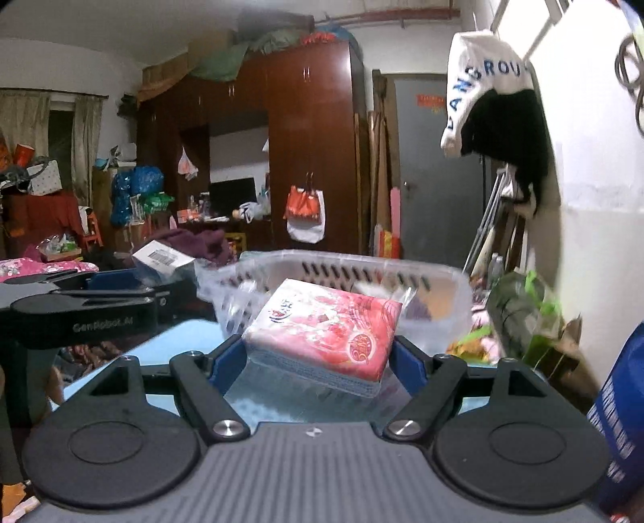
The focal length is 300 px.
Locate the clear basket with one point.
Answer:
(346, 268)

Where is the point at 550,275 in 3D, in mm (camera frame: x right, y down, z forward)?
(946, 30, 961)

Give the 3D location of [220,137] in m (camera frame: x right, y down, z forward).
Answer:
(-1.151, -1.517, 3.118)

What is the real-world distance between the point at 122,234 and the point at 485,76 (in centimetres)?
342.4

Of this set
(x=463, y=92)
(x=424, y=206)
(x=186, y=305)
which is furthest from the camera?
(x=424, y=206)

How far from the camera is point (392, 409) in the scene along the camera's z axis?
9.92 inches

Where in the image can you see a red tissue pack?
(326,330)

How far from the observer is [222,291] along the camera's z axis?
0.298 metres

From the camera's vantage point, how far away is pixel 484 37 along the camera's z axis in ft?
2.823

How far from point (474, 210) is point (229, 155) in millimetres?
2633

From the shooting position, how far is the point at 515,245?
4.266 ft

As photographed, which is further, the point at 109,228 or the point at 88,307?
the point at 109,228

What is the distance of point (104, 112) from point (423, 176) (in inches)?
153.66

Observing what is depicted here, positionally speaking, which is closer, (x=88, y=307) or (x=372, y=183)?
(x=88, y=307)

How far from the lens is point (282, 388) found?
31.7 centimetres

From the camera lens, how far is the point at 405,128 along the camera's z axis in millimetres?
2381

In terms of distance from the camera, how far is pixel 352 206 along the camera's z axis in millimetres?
2389

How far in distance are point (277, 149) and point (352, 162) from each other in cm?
69.3

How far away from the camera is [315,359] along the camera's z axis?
0.122 metres
